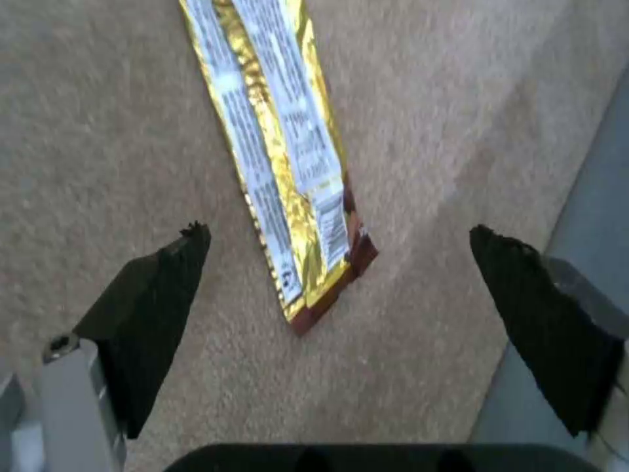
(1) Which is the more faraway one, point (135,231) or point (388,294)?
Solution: point (388,294)
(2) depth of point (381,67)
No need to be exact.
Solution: 25cm
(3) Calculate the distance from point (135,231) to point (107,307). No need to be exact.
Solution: 9cm
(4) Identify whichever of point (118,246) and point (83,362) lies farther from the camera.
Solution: point (118,246)
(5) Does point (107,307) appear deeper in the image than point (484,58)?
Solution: no
